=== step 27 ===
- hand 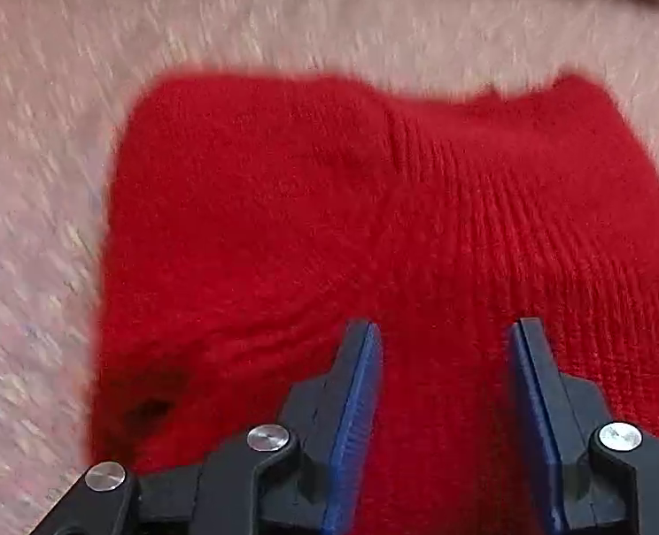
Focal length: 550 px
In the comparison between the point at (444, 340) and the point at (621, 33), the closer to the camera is the point at (444, 340).
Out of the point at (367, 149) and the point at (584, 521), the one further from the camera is the point at (367, 149).
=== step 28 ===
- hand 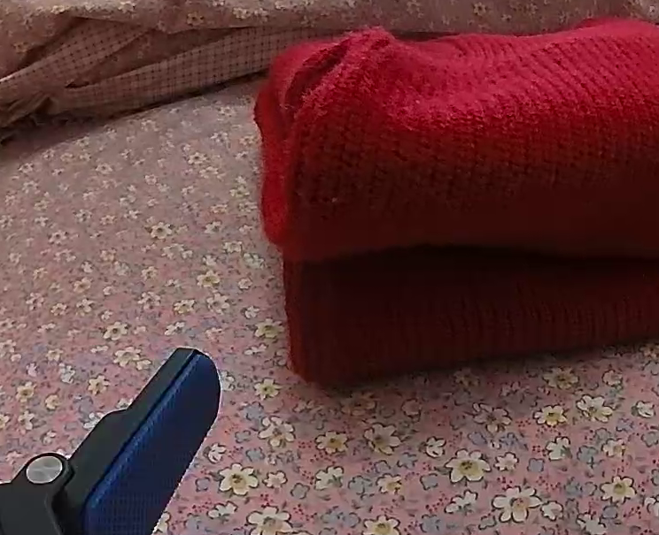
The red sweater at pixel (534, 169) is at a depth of 130 millimeters.
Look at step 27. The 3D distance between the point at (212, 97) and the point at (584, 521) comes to 179 millimeters.
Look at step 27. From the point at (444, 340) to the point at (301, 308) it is 38 millimeters.
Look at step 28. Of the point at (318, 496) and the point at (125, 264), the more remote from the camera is the point at (125, 264).
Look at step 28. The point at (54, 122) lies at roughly 403 millimeters from the camera.
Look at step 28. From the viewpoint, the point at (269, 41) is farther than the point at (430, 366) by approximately 183 millimeters.
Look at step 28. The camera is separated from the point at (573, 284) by 160 millimeters.
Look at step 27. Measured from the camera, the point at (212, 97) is 192 millimeters away.
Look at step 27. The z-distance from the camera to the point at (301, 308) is 141 millimeters.
